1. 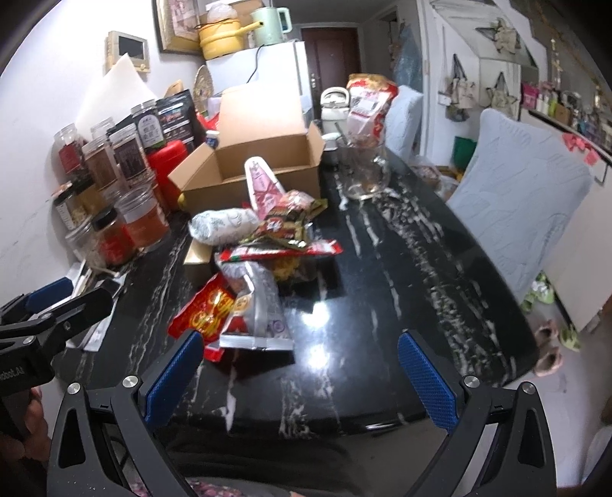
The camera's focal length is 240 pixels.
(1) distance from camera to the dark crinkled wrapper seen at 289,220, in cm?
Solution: 25.8 centimeters
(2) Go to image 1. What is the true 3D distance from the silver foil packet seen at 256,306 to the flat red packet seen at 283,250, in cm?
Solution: 7.5 centimeters
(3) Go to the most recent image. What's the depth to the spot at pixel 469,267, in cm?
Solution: 27.5 centimeters
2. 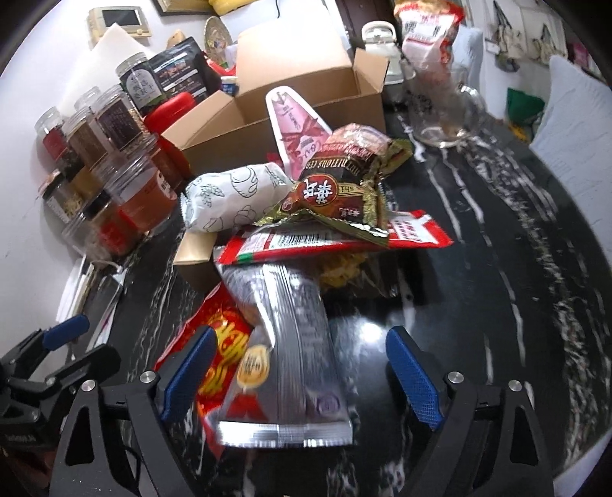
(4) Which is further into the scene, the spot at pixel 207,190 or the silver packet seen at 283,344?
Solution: the spot at pixel 207,190
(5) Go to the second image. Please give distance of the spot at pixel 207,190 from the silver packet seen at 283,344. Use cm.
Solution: 10.5 centimeters
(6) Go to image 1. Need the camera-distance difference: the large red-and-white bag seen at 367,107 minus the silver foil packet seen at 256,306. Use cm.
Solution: 24.0 centimeters
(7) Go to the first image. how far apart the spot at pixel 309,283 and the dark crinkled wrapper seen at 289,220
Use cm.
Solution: 8.3 centimeters
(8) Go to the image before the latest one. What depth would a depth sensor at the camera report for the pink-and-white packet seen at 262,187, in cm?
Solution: 33.1 centimeters
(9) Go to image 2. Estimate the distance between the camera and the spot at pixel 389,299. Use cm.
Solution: 15.3 centimeters
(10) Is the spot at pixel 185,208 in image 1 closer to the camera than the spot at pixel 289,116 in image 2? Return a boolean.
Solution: false
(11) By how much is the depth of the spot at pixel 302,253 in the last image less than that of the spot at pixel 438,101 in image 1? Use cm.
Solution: 130.6 centimeters
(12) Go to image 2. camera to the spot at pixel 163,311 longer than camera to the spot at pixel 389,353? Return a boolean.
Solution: true
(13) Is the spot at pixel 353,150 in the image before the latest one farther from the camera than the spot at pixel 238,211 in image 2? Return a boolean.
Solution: true
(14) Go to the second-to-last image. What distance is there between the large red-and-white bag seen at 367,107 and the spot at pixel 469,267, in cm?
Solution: 41.8 centimeters
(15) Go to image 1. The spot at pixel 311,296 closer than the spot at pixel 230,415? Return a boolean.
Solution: false
